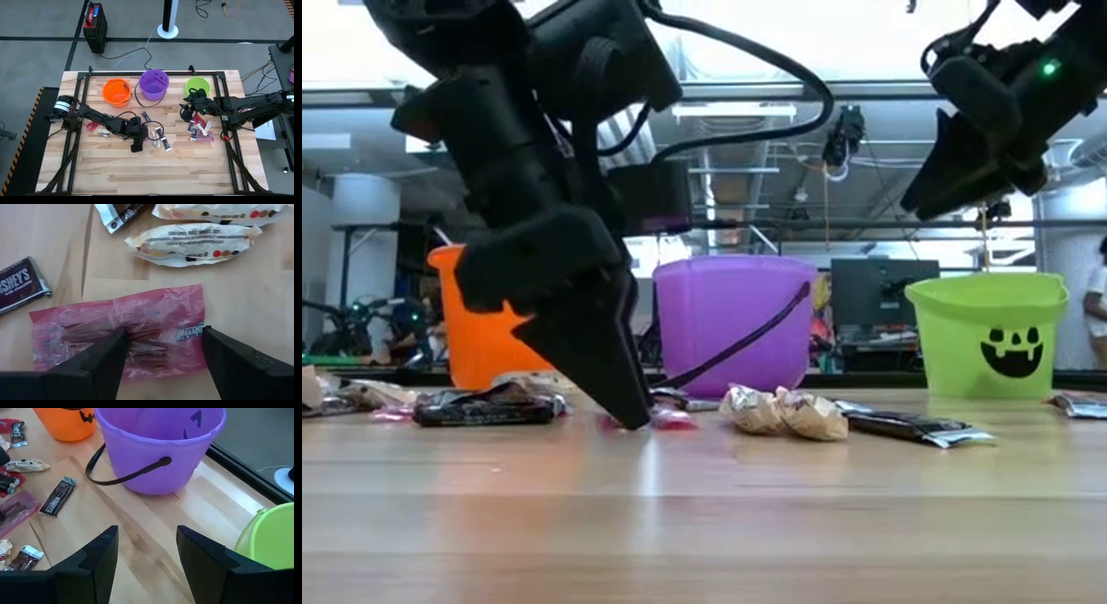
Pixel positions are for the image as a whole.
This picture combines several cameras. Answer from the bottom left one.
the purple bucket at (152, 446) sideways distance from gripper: 0.9 centimetres right.
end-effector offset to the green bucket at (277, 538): 15.9 centimetres right, 5.6 centimetres down, 8.6 centimetres forward.
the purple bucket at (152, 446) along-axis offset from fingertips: 11.4 centimetres.
